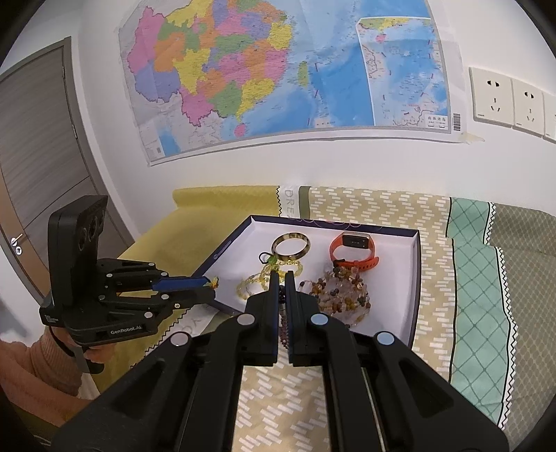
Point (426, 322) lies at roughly 18 cm from the camera.
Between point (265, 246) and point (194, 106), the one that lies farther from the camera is point (194, 106).
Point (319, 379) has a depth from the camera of 17 cm.
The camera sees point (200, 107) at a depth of 44 cm.
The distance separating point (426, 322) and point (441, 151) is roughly 26 cm.
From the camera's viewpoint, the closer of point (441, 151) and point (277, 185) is point (441, 151).
